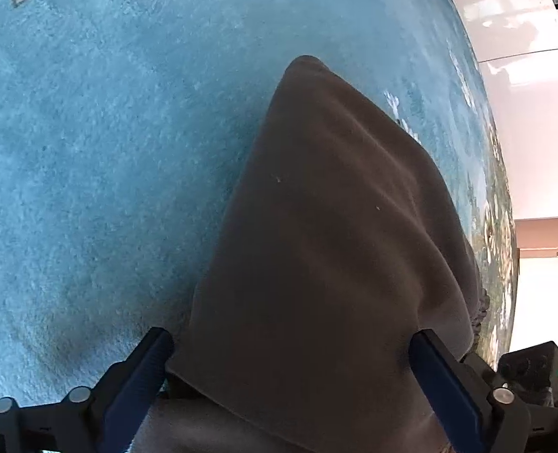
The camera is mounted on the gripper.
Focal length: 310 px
How far apart are the blue blanket at pixel (59, 140) and the pants at pixel (334, 270) in real space, point to point, in mm? 117 millimeters
What distance separates the point at (260, 41) from the camera, in mm? 167 millimeters
Straight-line distance, the point at (147, 298) to the point at (194, 11), in mm? 148 millimeters
closer one? the blue blanket at pixel (59, 140) / the point at (194, 11) The blue blanket at pixel (59, 140)
